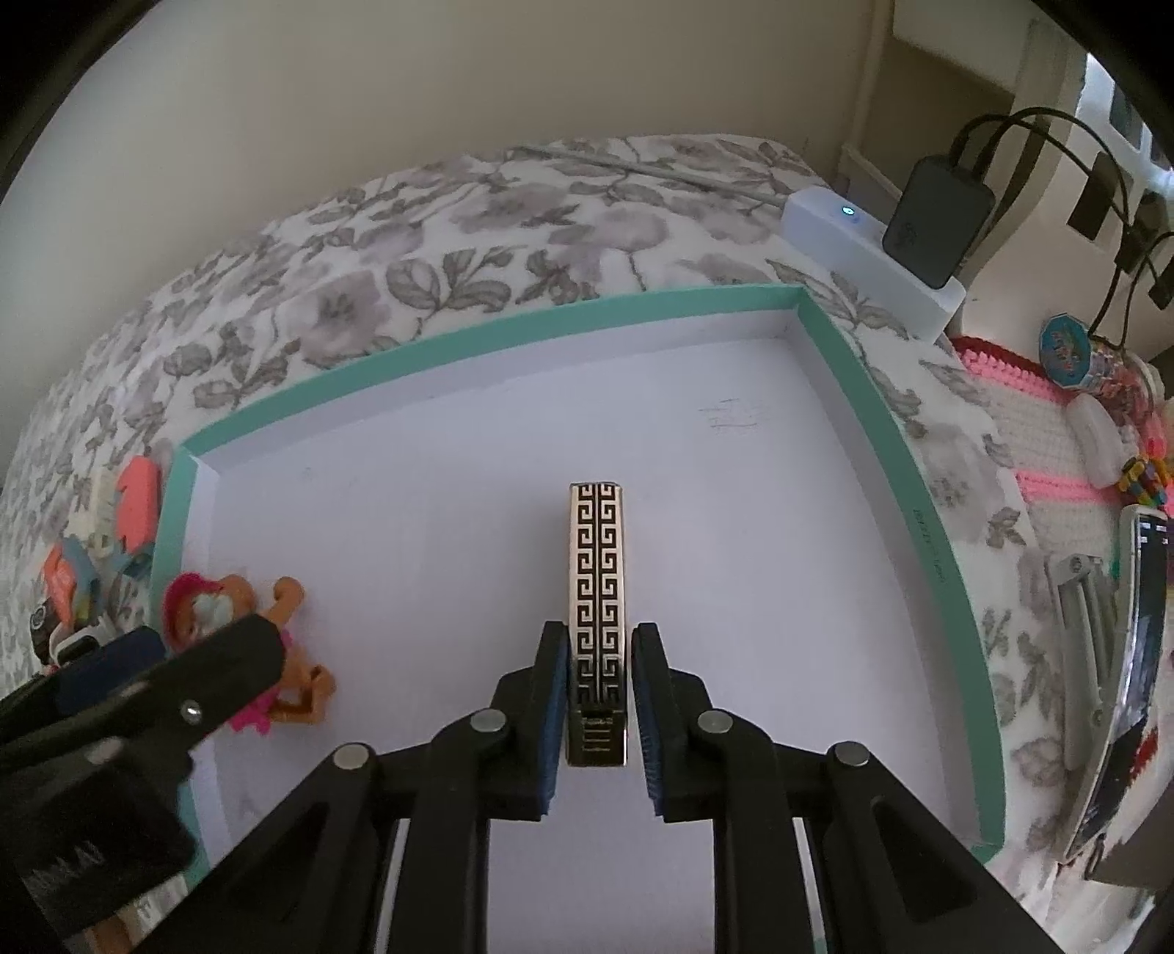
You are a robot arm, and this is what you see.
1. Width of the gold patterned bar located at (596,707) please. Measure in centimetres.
For the gold patterned bar located at (596,707), the width is 1.5 cm.
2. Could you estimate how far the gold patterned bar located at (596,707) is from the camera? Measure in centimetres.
The gold patterned bar located at (596,707) sits 10.9 cm from the camera.
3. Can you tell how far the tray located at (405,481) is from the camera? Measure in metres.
The distance from the camera to the tray located at (405,481) is 0.159 m.
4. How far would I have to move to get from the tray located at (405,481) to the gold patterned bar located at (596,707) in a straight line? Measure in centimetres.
Taking depth into account, the tray located at (405,481) and the gold patterned bar located at (596,707) are 10.7 cm apart.
